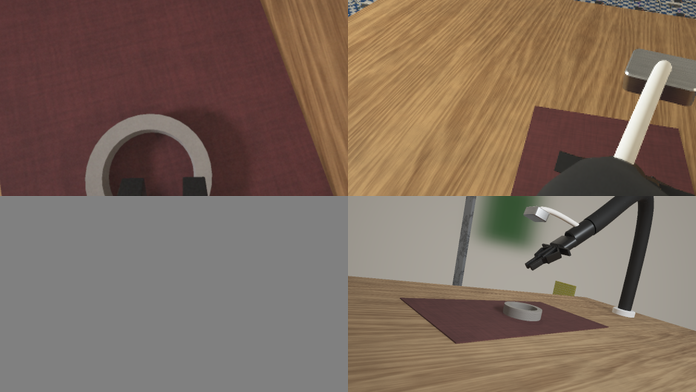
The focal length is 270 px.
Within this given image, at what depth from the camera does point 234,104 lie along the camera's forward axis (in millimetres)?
255

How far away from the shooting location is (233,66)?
0.27 metres

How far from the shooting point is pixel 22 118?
9.89 inches

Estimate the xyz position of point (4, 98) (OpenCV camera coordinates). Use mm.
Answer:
(-157, 0, 256)

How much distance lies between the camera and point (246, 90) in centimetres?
25.8

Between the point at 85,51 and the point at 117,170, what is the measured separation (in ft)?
0.39

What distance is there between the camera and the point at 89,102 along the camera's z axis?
0.26 meters

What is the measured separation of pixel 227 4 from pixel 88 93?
0.552ft

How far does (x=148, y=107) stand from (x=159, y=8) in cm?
10.4

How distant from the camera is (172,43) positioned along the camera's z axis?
0.27 metres

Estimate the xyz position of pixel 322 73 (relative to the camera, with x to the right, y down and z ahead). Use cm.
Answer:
(15.2, -2.5, 26.6)

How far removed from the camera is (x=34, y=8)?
0.911 ft

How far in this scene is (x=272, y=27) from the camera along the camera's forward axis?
27.8 centimetres

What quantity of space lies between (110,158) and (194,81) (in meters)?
0.10

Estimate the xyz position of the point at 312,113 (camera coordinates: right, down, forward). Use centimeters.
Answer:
(13.6, 1.5, 25.6)

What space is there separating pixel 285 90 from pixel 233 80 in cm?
5.2

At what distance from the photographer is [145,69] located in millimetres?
263
